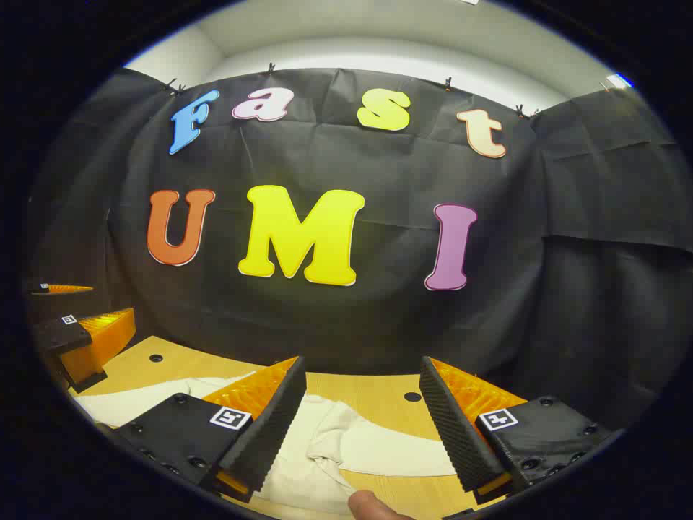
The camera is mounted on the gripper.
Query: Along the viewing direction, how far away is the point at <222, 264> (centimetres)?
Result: The depth is 68.6 cm.
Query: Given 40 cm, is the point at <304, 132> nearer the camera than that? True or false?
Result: false
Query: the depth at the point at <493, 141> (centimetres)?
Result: Looks like 80.5 cm.
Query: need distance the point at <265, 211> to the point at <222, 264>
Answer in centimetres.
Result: Around 24.1 cm, point to point.
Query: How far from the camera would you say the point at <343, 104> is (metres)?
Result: The depth is 0.766 m.
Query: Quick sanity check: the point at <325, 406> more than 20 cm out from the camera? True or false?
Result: true
